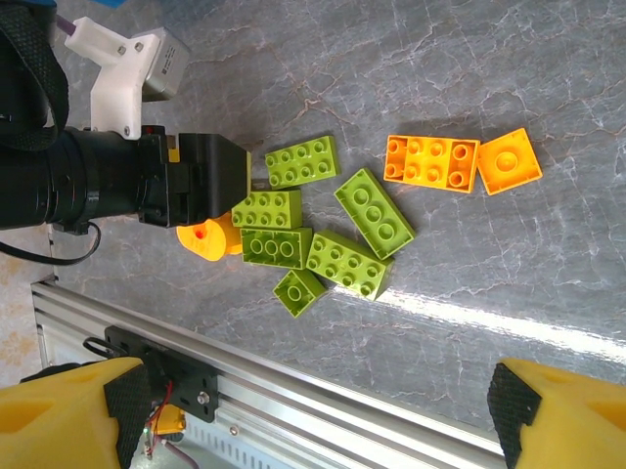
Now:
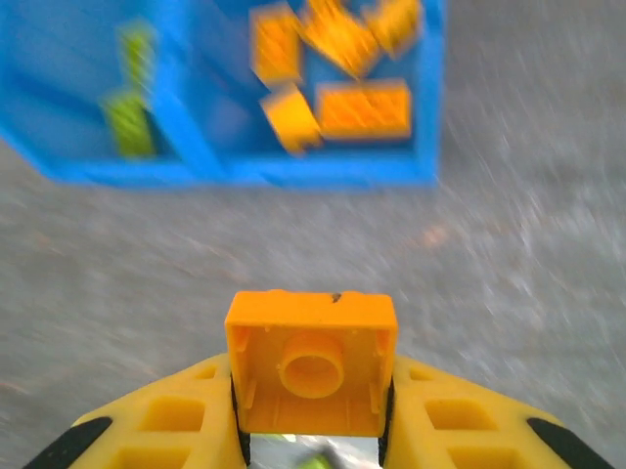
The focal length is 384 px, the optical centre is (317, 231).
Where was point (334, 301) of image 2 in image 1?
moved
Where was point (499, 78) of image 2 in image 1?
out of view
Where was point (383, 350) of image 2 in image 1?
moved
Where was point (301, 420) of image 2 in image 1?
moved
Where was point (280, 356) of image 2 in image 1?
moved
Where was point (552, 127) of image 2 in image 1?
out of view
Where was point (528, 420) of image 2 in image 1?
on the gripper
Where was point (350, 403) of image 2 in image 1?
moved
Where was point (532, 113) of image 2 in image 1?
out of view
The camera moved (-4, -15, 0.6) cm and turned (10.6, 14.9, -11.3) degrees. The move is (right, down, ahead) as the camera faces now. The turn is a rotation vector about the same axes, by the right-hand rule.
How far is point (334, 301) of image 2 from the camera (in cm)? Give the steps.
Same point in image 1: it moved, so can't triangulate
Depth ≈ 8.3 cm
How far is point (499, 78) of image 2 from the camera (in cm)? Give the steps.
Same point in image 1: out of view, so can't triangulate
Depth ≈ 27.3 cm
